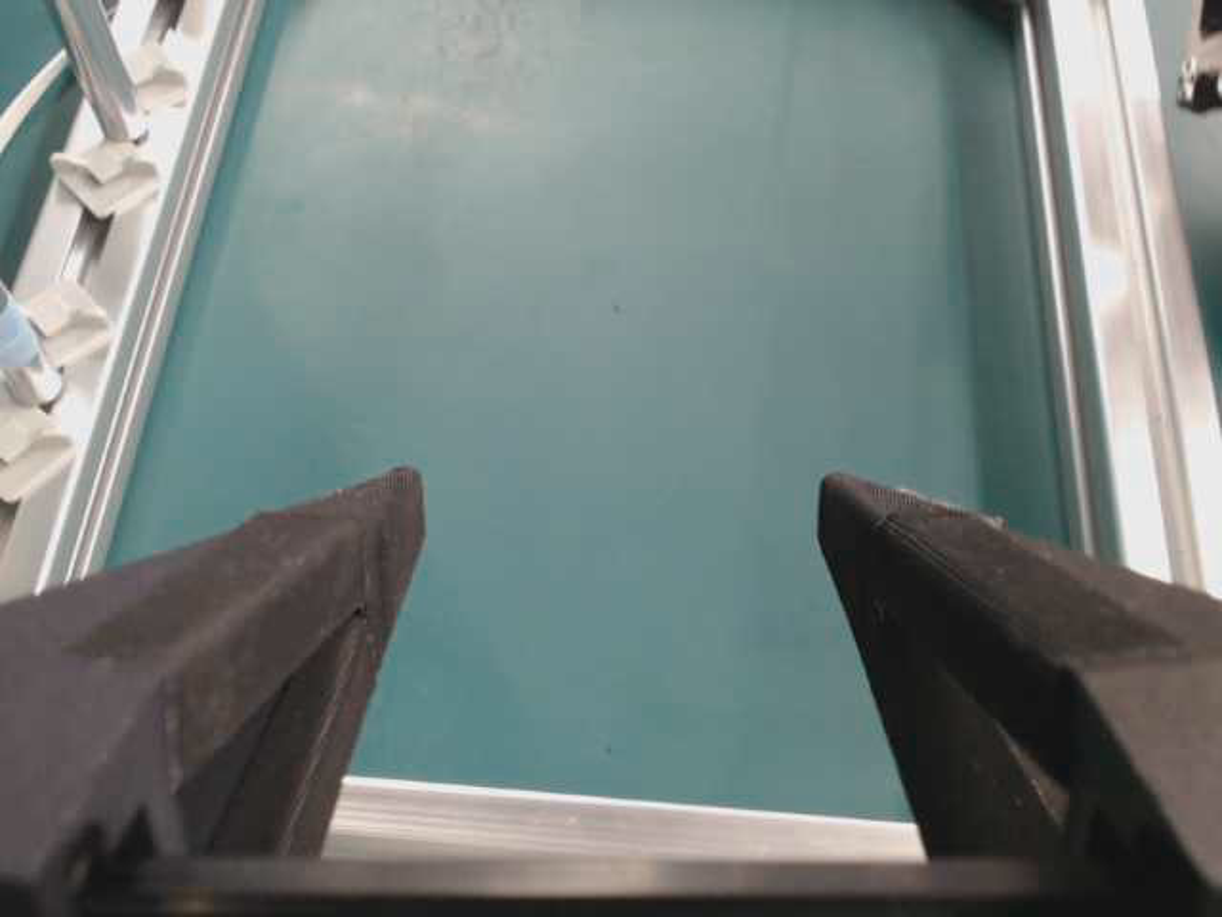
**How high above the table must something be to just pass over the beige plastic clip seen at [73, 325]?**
1.4 inches

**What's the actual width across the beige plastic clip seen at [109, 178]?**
0.9 inches

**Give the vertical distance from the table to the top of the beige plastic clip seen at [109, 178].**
1.5 inches

